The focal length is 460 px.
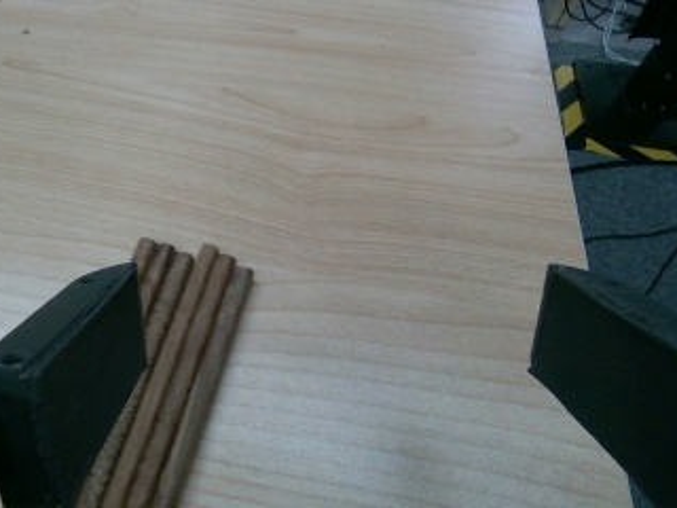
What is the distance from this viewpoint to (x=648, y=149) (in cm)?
111.0

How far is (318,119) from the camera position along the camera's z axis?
0.213 metres

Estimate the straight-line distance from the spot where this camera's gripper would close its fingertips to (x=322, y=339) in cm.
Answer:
4.6

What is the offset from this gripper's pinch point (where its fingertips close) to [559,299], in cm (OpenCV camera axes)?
(4.4, 0.0, -2.1)

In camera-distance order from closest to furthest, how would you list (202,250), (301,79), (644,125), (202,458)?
(202,458), (202,250), (301,79), (644,125)

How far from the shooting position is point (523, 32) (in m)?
0.267

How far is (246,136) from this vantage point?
0.204 meters

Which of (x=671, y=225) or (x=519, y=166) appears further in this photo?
(x=671, y=225)

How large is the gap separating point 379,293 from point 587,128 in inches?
45.06

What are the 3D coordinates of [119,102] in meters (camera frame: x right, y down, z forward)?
(-0.104, -0.072, 0.209)

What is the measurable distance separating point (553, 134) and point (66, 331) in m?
0.220

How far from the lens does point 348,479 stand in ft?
0.431

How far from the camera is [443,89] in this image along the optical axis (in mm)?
233

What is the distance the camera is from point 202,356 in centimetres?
14.1

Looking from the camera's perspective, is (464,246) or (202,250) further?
(464,246)

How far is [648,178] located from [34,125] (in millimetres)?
1195

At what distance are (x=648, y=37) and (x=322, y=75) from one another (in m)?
1.163

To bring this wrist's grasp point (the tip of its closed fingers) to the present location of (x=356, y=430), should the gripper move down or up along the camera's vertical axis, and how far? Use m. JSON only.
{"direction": "down", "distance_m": 0.045}

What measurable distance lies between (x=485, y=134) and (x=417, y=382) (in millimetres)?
124

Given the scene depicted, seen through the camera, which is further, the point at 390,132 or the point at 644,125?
the point at 644,125

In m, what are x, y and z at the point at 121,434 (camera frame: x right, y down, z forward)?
(-0.062, 0.051, 0.124)

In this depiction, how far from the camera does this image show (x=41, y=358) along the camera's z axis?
59 mm

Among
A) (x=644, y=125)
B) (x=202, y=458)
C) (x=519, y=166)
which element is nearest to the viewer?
(x=202, y=458)

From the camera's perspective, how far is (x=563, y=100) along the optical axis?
47.34 inches

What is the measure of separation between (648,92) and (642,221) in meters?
0.330

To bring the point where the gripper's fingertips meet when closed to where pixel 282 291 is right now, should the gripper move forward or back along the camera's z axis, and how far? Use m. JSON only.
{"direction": "forward", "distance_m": 0.050}

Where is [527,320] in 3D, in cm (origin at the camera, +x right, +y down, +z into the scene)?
(6.5, 2.3, 16.5)
